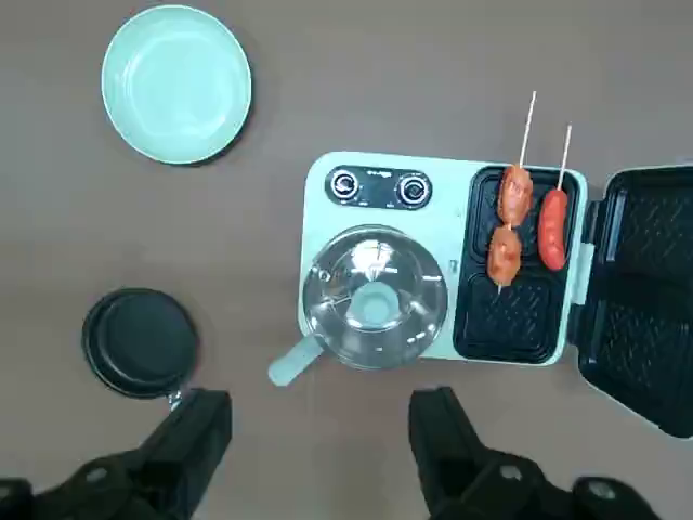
Query: Give a pixel on the single sausage, and its distance along the optical axis in cm.
Result: column 554, row 225, 51 centimeters
Query: What distance is the point at column 512, row 150 from the camera at? Give it in cm. No need to be exact. Tell me briefly.
Result: Estimated at 57 centimeters.
